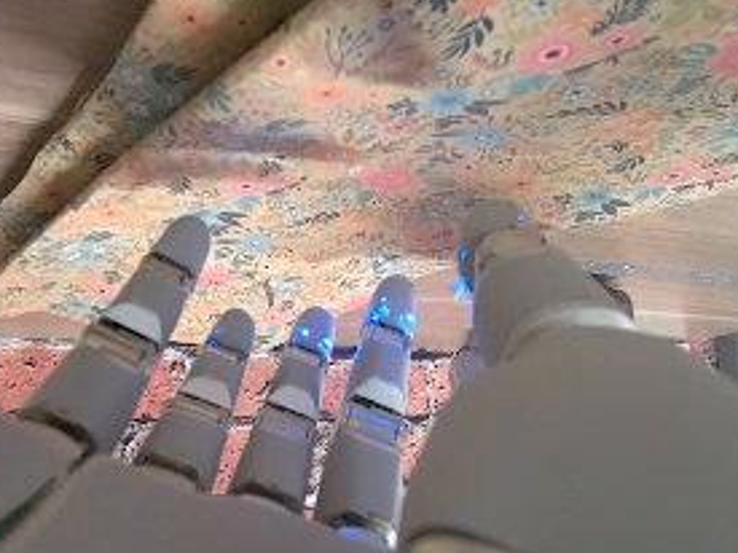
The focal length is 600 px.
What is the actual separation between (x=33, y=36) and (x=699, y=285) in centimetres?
55.1

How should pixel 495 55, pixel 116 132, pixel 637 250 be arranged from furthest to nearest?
pixel 637 250 > pixel 116 132 > pixel 495 55

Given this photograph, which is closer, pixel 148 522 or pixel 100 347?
pixel 148 522

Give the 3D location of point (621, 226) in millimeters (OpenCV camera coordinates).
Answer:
(155, -26, 395)

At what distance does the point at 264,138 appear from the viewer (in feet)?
0.631

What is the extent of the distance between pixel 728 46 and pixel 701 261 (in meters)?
0.353

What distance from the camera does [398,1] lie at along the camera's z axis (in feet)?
0.464

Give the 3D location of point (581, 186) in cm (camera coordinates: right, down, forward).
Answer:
(8.4, -3.2, 25.8)

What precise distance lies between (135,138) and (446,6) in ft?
0.382

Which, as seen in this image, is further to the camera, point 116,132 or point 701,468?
point 116,132

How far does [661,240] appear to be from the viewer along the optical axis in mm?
428

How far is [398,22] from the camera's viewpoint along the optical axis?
0.486 ft

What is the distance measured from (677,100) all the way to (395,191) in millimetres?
96

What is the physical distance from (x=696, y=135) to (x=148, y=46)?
18.3 centimetres

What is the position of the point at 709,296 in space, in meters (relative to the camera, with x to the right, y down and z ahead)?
(0.322, 0.022, 0.607)

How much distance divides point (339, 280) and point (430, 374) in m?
0.387

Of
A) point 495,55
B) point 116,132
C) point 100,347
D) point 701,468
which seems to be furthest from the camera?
point 116,132

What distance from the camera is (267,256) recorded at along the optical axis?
0.971ft

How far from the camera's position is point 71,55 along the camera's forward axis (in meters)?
0.192

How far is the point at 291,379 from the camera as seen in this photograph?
148 mm

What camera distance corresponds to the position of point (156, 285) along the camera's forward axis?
0.446 feet

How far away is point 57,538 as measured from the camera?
0.192 ft

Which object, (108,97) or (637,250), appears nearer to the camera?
(108,97)
